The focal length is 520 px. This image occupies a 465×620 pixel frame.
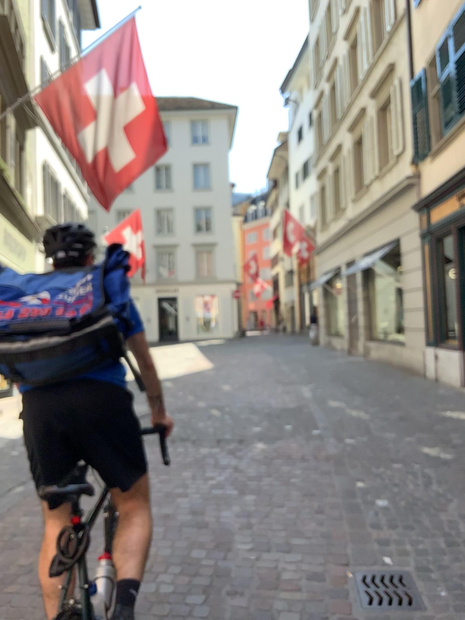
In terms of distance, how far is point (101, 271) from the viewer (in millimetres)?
1792

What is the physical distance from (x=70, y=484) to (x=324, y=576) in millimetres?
1847

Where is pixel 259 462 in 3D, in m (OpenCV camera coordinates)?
(0.24, 1.43, 4.84)

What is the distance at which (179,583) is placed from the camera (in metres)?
2.81

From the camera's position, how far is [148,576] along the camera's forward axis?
2893 millimetres

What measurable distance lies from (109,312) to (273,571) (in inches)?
77.8

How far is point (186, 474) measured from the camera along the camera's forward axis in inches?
180

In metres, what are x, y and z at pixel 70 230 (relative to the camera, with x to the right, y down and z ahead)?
(-0.68, -0.33, 2.19)

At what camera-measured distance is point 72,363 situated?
162cm

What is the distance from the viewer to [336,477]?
174 inches

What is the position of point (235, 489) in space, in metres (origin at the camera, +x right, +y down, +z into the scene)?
(0.01, 1.45, 4.18)

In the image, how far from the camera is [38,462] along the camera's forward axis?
1.71 metres

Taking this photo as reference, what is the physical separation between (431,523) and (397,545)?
17.0 inches

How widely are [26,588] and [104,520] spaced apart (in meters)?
1.63

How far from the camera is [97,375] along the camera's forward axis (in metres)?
1.72

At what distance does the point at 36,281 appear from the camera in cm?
190
